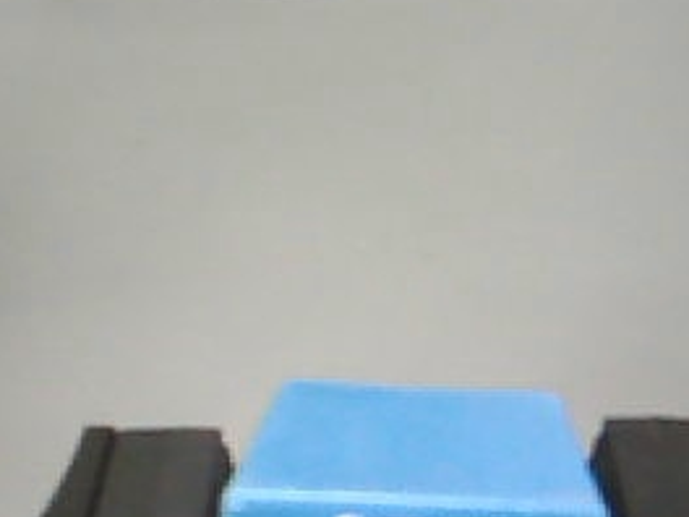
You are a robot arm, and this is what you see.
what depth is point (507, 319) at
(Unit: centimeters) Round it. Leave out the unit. 147
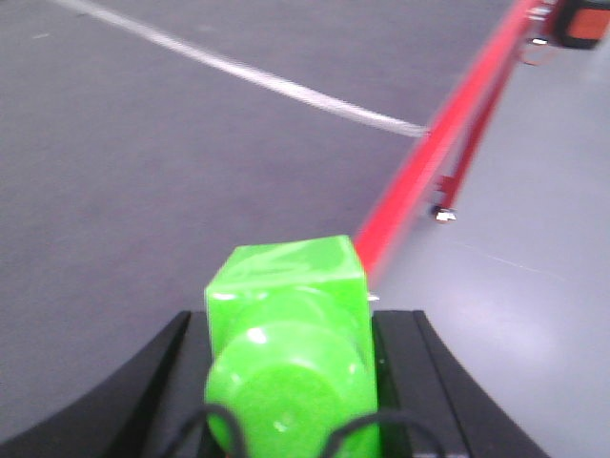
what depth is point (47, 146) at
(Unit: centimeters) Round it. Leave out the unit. 63
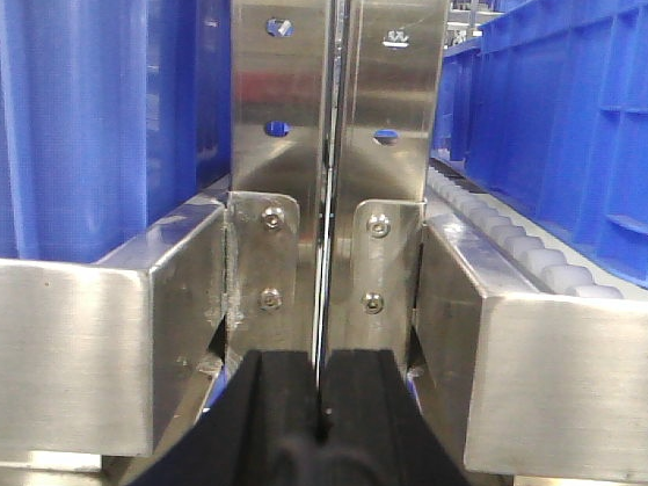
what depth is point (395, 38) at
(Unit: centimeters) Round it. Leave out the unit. 27
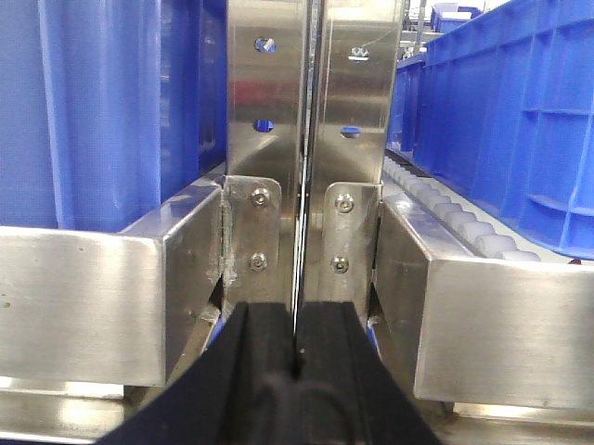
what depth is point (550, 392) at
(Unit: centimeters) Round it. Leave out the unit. 20
